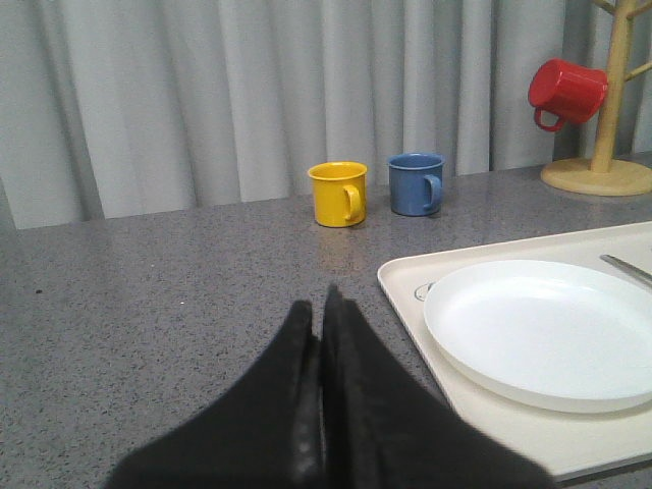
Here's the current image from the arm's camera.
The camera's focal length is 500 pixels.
### From where this photo was taken, how far away is pixel 557,180? Roughly is fine.
Roughly 0.73 m.

### Depth of pixel 383,408 from the viewer? Roughly is fine.
Roughly 0.07 m from the viewpoint.

### Along the viewing direction, how far away is pixel 577,205? Roughly is fine.
The camera is 0.66 m from pixel 577,205.

### what depth is pixel 368,307 at
Roughly is fine.
Looks like 0.46 m.

### Let me know whether pixel 421,388 is farther from the camera than 0.2 m.
nope

